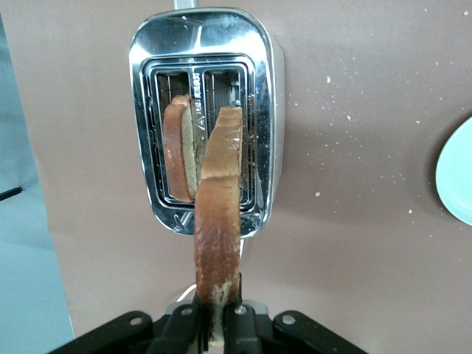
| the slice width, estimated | 0.018 m |
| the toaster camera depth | 0.265 m |
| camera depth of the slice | 0.114 m |
